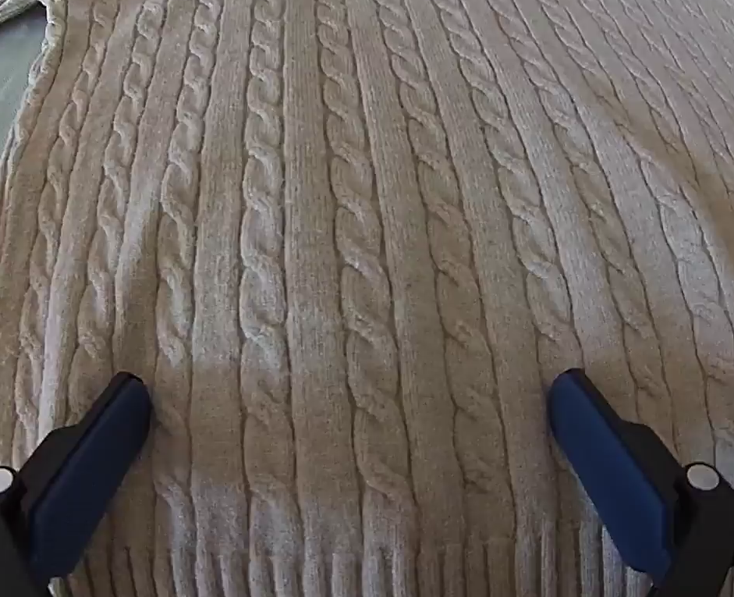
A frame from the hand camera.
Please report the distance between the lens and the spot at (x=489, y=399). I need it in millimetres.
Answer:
113 millimetres
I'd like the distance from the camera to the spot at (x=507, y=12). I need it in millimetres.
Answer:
177 millimetres
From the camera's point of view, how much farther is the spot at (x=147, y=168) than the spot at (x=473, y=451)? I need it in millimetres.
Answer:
25 millimetres
